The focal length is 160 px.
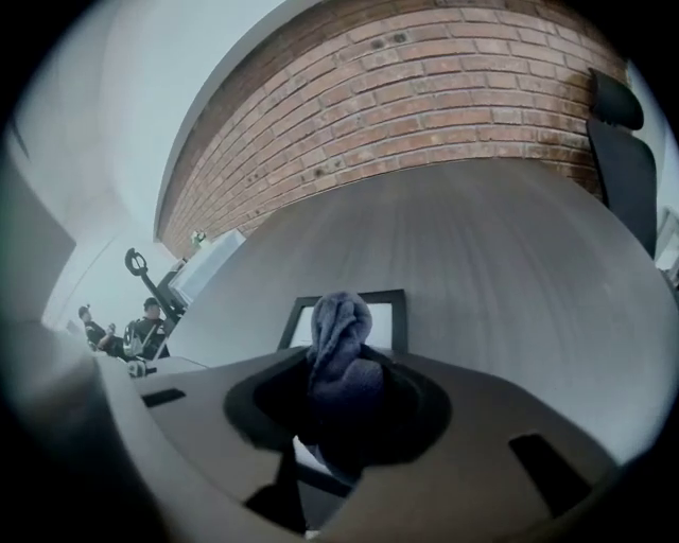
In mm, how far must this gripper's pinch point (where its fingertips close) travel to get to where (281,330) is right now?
146

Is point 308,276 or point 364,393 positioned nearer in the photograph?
point 364,393

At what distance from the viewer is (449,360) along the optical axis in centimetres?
11.7

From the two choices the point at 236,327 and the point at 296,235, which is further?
the point at 296,235

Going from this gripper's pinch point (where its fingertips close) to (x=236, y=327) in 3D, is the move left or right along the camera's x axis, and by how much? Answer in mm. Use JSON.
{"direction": "left", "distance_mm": 190}

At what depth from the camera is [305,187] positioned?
0.70 m

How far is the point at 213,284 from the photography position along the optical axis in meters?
0.48

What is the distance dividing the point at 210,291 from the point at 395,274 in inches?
22.23

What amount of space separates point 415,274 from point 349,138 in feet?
1.86

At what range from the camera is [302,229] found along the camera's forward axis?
460 millimetres

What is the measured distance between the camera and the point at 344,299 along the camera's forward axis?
0.349 feet

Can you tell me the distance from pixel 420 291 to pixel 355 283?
91 millimetres

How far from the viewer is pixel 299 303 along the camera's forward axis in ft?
0.77

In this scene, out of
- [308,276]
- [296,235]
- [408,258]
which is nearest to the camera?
[408,258]

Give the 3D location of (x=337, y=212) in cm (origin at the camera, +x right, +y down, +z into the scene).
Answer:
(0.2, -16.0, 44.5)

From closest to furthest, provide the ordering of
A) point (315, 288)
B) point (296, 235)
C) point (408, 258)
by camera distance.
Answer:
point (408, 258) < point (315, 288) < point (296, 235)

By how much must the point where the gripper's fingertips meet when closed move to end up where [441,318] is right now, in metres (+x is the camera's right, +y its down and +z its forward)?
(0.117, 0.000, 0.040)

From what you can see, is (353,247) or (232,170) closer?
(353,247)

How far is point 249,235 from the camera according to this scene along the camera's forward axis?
27.05 inches

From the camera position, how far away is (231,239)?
1057 mm

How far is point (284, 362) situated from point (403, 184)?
1.667 ft

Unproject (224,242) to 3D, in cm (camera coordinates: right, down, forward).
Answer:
(-81.3, -18.7, 100.8)

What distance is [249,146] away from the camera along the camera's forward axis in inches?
23.83

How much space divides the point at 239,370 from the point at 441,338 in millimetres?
167

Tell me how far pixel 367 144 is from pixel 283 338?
64.2 cm

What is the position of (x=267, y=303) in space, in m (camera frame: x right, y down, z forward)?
(-0.130, 0.067, 0.282)

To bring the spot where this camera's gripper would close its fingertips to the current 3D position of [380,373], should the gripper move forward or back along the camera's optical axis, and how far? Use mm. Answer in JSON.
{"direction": "back", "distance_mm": 29}
